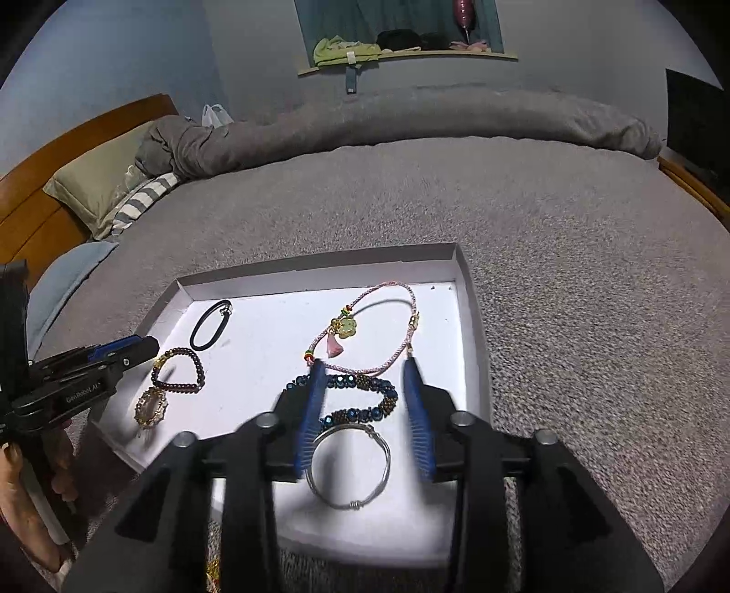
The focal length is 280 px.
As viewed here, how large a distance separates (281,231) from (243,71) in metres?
2.185

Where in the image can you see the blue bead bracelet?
[356,397]

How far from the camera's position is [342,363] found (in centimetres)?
17.9

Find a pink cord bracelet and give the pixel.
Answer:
[365, 333]

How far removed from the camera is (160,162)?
2.521ft

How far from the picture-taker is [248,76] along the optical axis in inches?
60.20

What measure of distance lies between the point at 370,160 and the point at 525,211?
0.323m

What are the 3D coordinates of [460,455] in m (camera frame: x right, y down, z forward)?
(0.027, 0.043, 0.065)

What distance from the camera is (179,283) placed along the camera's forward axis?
0.265 metres

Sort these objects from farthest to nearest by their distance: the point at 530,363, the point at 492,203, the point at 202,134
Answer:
the point at 202,134, the point at 492,203, the point at 530,363

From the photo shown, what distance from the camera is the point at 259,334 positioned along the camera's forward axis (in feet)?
0.710

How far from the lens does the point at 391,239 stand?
10.93 inches

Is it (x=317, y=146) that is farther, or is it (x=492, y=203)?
(x=317, y=146)

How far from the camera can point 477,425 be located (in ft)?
0.243

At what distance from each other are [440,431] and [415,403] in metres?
0.019

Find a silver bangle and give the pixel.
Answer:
[349,465]

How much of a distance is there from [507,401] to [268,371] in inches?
6.20

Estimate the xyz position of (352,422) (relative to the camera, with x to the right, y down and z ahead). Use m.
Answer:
(-0.005, 0.069, 0.147)

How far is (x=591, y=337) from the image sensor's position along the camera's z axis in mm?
144

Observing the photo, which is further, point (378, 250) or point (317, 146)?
point (317, 146)
